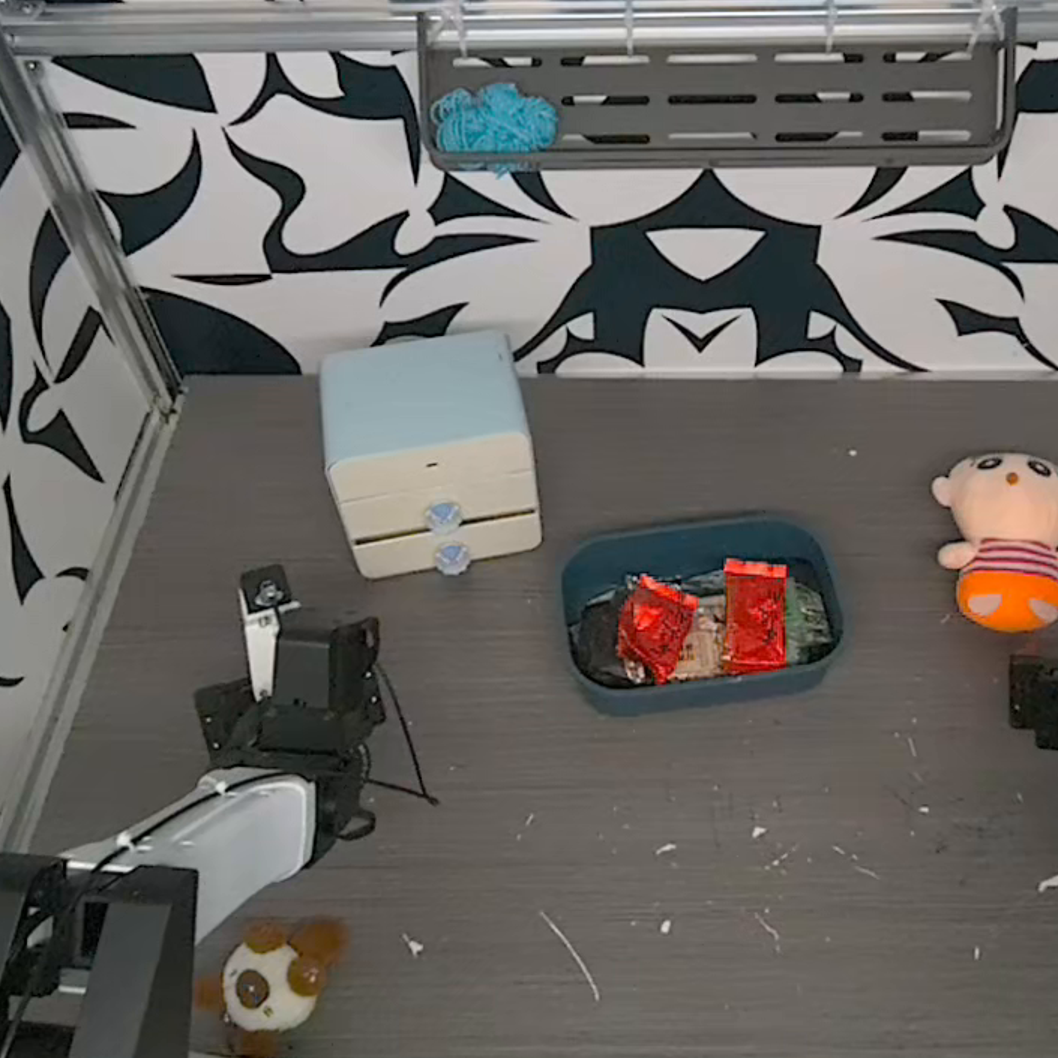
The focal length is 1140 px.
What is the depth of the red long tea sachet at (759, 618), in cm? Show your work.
Physical size ≈ 10.1 cm
Opposite edges: (759, 562), (759, 673)
Apparent size = 673 - 562 = 111 px
Distance = focal length * physical size / apparent size = 1140 * 10.1 / 111 = 103.7 cm
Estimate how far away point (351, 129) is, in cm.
102.1
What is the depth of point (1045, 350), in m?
1.250
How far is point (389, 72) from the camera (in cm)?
99.2
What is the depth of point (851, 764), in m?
0.948
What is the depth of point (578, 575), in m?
0.997
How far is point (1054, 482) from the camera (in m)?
1.031
